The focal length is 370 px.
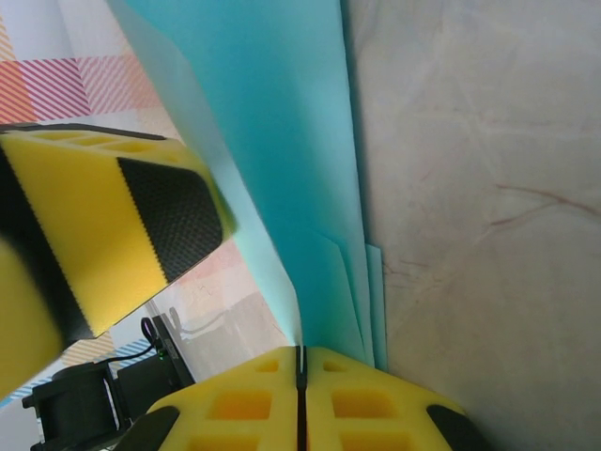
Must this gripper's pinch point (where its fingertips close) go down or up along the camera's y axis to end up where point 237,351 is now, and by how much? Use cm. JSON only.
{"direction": "down", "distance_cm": 2.7}

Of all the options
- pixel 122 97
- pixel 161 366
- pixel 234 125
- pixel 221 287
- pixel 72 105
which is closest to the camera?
pixel 234 125

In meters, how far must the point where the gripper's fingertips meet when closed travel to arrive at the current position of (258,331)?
0.056

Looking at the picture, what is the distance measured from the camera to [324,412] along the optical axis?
2.36 inches

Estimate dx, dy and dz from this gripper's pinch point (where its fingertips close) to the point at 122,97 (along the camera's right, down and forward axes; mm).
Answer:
(-132, -133, 183)

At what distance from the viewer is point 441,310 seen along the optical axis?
0.060 meters

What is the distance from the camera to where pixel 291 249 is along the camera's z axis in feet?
0.262

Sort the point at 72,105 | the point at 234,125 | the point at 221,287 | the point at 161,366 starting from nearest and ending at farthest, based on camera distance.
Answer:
the point at 234,125 → the point at 221,287 → the point at 161,366 → the point at 72,105

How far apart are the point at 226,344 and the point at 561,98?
19.2 cm

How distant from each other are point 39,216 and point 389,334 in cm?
8.4

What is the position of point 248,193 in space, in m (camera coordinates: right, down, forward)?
(-0.010, -0.007, 0.078)

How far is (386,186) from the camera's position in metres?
0.063

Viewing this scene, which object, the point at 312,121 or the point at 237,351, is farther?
the point at 237,351

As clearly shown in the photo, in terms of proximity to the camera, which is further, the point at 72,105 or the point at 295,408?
the point at 72,105

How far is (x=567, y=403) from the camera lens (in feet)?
0.152

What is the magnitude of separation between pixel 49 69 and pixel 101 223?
62.9cm

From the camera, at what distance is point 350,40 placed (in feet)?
0.198

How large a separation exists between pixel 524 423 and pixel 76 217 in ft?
0.306

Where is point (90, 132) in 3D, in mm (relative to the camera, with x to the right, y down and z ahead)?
(-55, -25, 99)

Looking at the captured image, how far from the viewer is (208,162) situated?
0.078m

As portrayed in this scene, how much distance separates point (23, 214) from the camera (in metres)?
0.087

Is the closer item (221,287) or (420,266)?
(420,266)

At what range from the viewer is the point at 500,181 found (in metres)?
0.046

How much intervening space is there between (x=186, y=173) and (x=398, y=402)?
56 mm

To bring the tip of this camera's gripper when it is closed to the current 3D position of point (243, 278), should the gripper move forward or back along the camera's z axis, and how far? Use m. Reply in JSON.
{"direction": "forward", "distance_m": 0.050}

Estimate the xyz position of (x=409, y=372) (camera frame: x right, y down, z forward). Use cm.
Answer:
(2.2, 2.8, 7.1)
